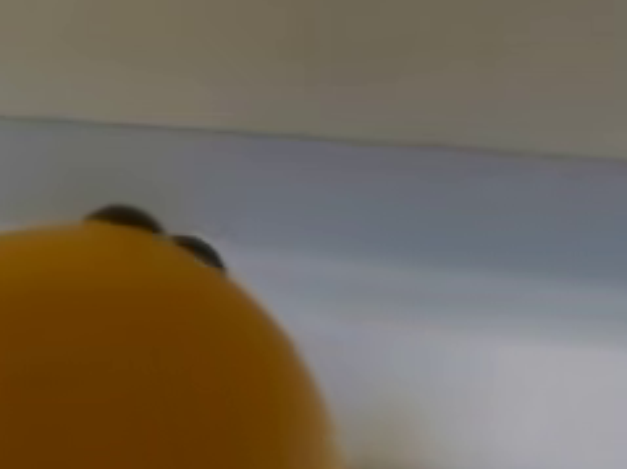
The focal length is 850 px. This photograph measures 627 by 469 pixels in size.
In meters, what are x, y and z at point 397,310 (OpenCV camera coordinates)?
(0.021, 0.020, 0.220)

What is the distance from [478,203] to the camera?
9.49 inches

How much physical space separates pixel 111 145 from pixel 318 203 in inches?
2.83

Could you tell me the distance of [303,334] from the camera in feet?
0.715

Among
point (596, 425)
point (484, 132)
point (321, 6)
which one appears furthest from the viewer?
point (484, 132)

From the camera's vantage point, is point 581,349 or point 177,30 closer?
point 581,349

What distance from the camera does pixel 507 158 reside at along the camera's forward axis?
251 millimetres

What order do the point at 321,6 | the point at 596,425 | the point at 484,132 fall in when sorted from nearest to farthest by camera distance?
the point at 596,425
the point at 321,6
the point at 484,132

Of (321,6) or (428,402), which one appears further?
(321,6)

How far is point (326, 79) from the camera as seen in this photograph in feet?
0.794

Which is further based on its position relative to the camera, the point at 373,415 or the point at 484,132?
the point at 484,132

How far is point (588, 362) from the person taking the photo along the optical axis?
206mm

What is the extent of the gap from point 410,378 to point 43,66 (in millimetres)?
146

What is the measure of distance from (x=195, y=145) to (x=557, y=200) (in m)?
0.108

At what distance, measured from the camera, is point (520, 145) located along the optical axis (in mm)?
247

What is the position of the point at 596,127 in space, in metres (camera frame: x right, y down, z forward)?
(0.076, -0.028, 0.237)

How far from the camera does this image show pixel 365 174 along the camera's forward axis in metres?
0.252

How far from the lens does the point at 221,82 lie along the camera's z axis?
0.250 meters

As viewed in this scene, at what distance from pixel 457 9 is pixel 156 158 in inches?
3.98

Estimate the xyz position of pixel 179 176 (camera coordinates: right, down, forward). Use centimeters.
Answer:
(-4.1, -1.7, 25.8)

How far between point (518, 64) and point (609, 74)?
0.023 meters

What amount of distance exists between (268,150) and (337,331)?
0.069 meters

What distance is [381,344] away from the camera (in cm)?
21.4
